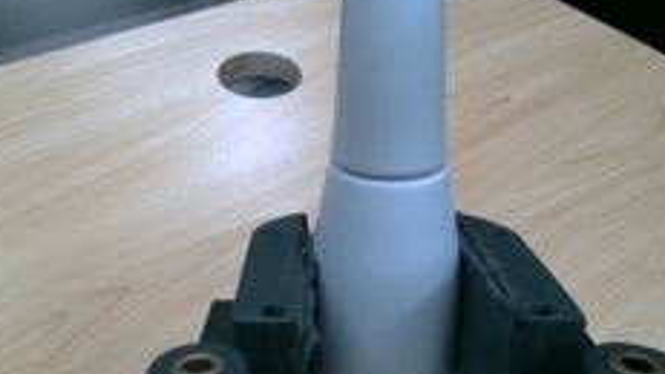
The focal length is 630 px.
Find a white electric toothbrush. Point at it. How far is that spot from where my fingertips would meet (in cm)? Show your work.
Where the fingertips would meet: at (370, 269), depth ≈ 11.2 cm
White electric toothbrush: at (384, 231), depth ≈ 8.9 cm
Ahead = object depth - fingertip depth = 8.9 - 11.2 = -2.3 cm
Right of the fingertips ≈ 0.0 cm
Down from the fingertips ≈ -0.7 cm
Total distance = √(ahead² + right² + down²) = √((-2.3)² + 0.0² + (-0.7)²) = 2.4 cm
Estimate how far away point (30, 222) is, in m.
0.272
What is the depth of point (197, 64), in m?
0.366
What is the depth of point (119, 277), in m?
0.255
